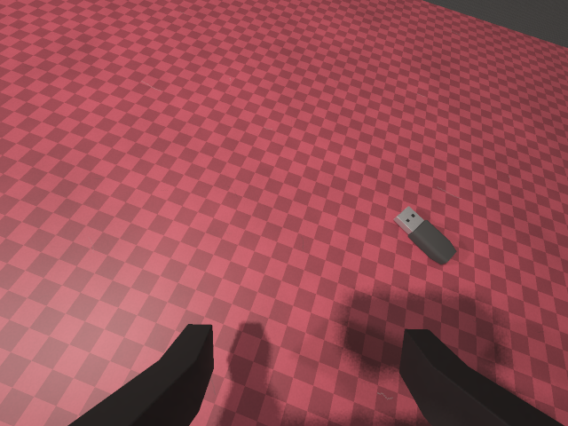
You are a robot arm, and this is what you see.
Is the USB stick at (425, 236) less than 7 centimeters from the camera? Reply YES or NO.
NO

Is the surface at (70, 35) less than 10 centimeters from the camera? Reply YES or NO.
NO

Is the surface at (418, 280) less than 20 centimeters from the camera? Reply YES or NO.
YES

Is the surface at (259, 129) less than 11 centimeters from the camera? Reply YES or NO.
NO

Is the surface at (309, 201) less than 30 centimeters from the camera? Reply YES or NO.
YES

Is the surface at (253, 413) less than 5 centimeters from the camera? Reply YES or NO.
NO

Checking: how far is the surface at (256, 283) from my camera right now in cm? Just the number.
12.2

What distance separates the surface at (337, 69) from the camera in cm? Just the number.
20.6

